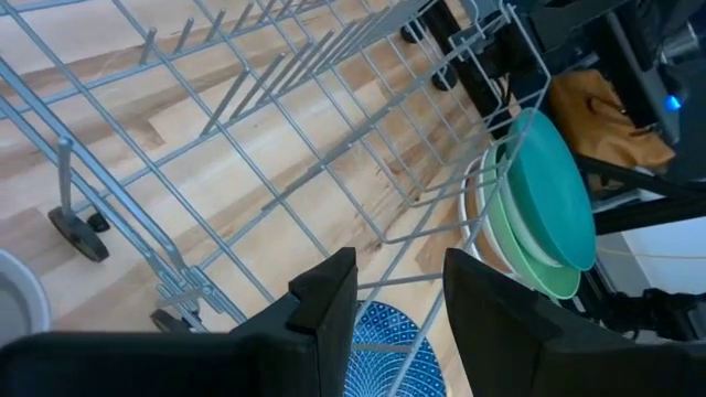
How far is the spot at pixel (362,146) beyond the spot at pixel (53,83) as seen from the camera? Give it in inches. The spot at pixel (362,146) sits 7.8 inches further back.
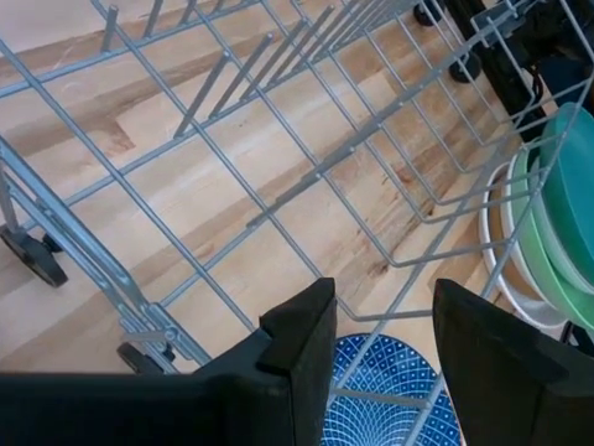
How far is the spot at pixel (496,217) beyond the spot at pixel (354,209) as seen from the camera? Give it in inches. The spot at pixel (496,217) sits 4.5 inches further back.
